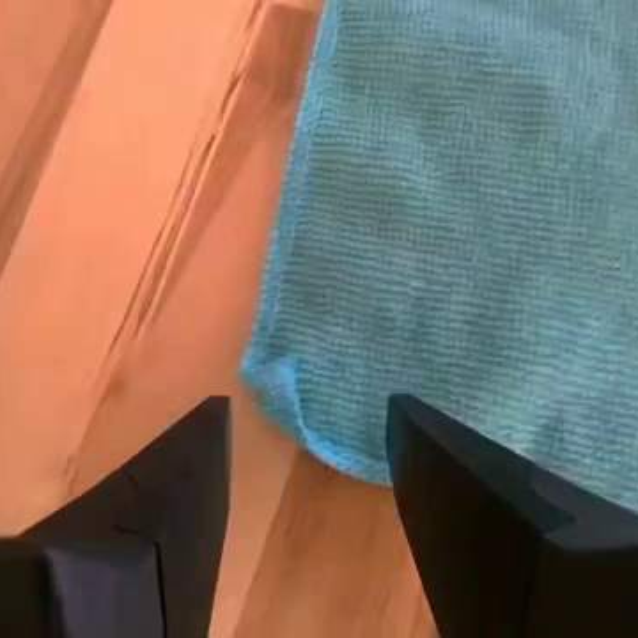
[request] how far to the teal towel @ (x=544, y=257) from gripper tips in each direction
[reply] right by 5.7 centimeters, up by 2.3 centimeters, forward by 3.2 centimeters
